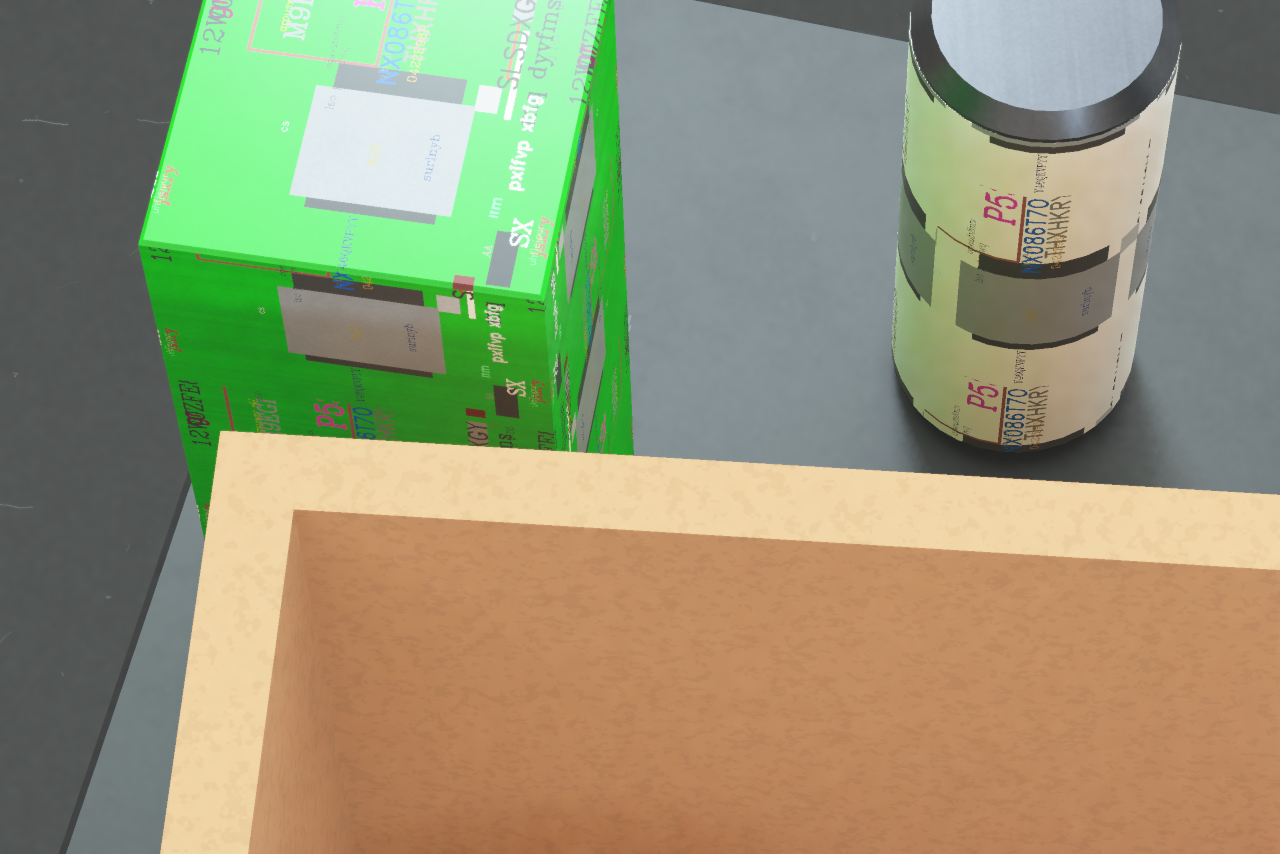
Input: What's the camera's distance to the surface at column 922, row 619?
Output: 74.6cm
Input: Depth of the surface at column 459, row 843 from the viewer?
Output: 84.3cm
Input: i need the depth for the can near column 1028, row 211
Output: 89.1cm
Input: What's the depth of the surface at column 1171, row 324 in this frame?
Output: 99.7cm
